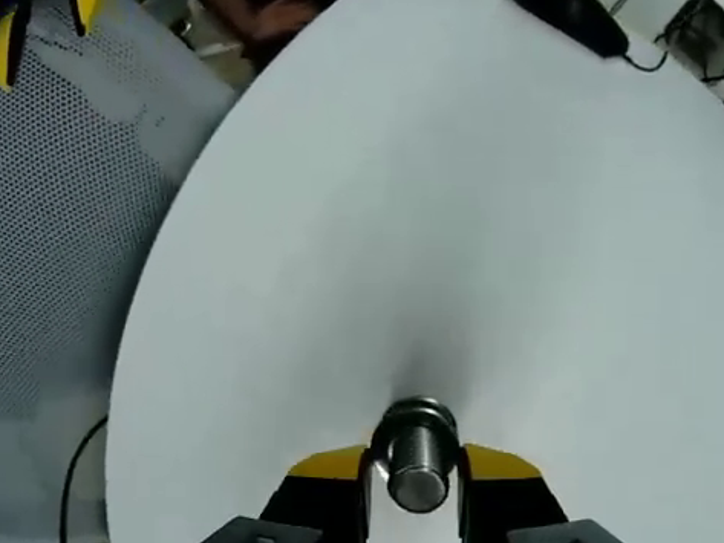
[INFO] range to the threaded stud seen at [418, 459]: 3.4 inches
[INFO] depth at the white desk seen at [536, 245]: 5.9 inches
[INFO] depth reading for the spot at [423, 525]: 5.2 inches
[INFO] the white desk seen at [536, 245] / the threaded stud seen at [418, 459] distance: 4.8 inches
